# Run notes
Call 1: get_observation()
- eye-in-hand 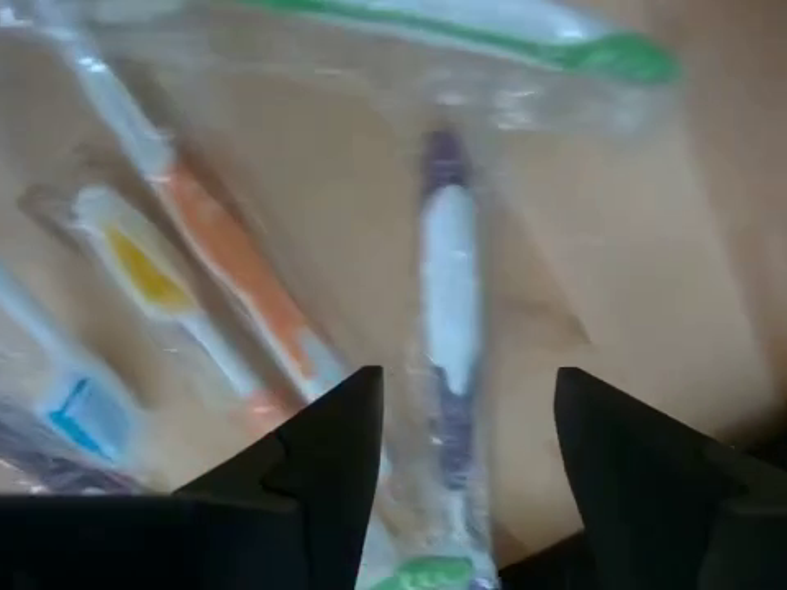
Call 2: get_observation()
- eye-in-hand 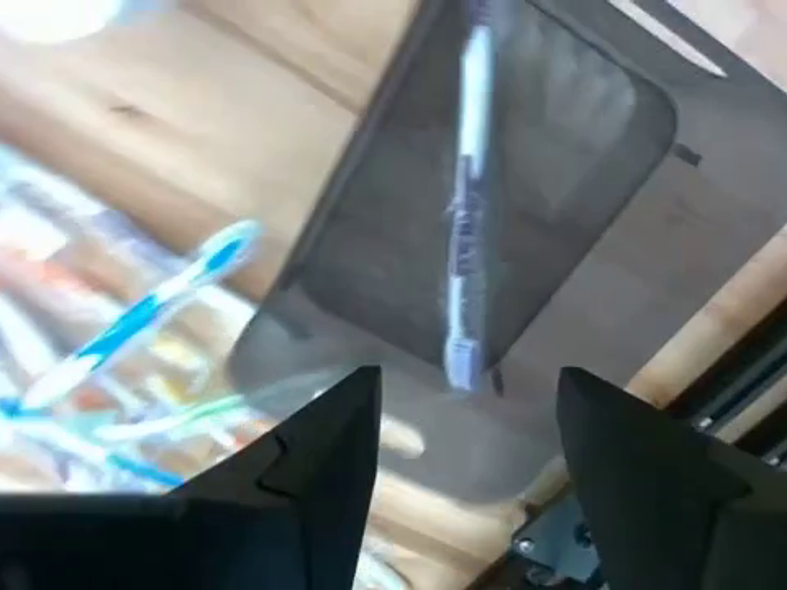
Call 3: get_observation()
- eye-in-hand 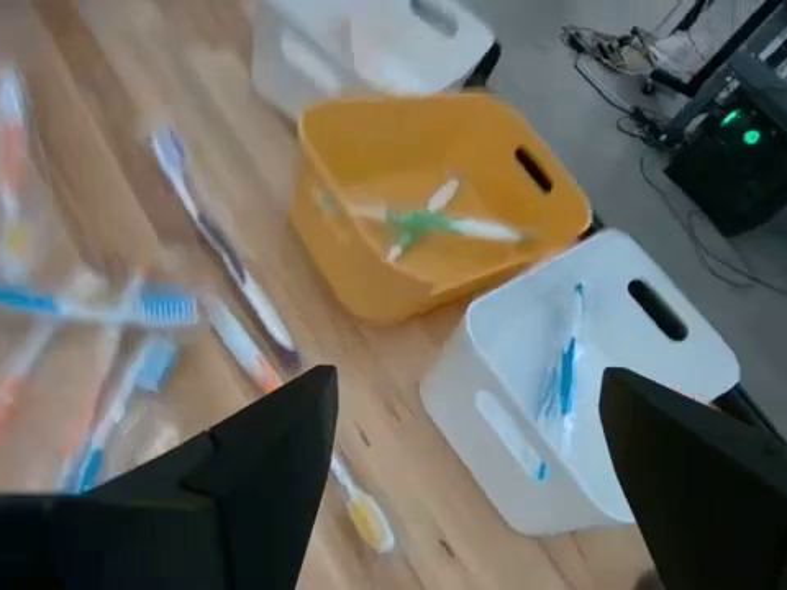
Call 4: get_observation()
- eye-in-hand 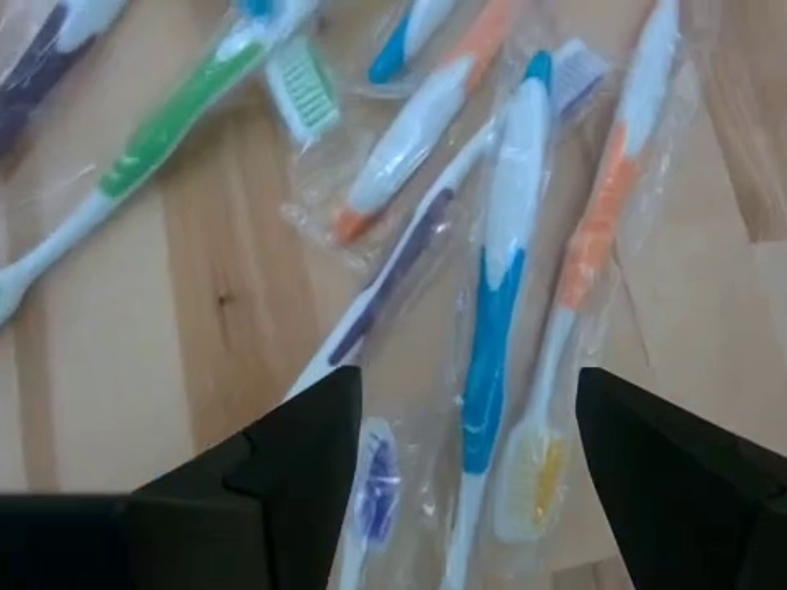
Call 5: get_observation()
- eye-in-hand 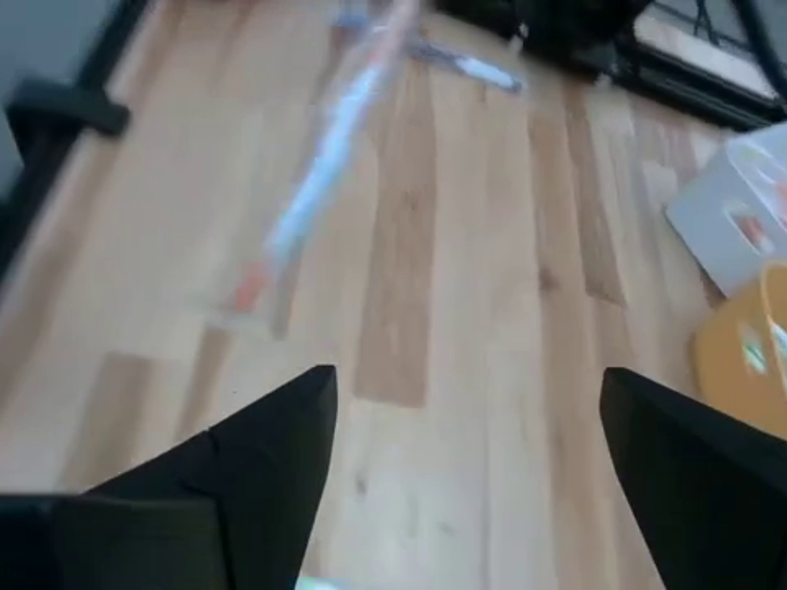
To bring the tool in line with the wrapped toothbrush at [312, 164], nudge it left.
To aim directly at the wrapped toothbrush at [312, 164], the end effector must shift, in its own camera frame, up.
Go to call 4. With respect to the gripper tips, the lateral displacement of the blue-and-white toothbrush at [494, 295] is 0.9 centimeters to the right.
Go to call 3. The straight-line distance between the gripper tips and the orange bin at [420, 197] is 34.9 centimeters.
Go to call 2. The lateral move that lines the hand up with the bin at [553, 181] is 5.0 centimeters to the right.
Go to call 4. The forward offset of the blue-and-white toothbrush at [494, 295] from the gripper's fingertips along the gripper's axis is 3.9 centimeters.
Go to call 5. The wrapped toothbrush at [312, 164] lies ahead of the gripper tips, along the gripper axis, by 29.0 centimeters.
